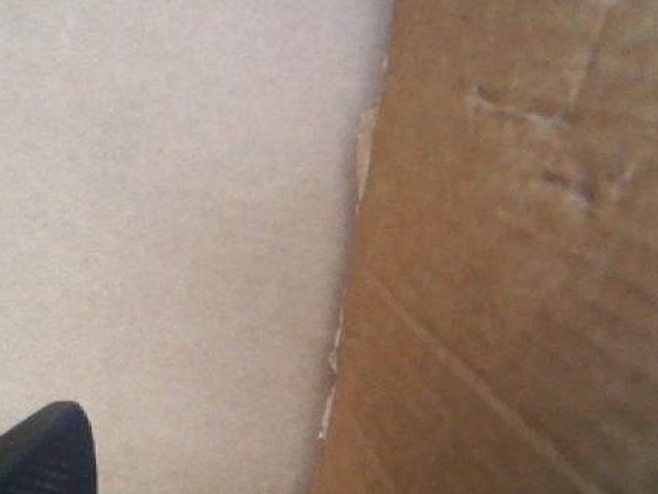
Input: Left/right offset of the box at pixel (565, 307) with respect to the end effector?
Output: Right 0.026 meters.
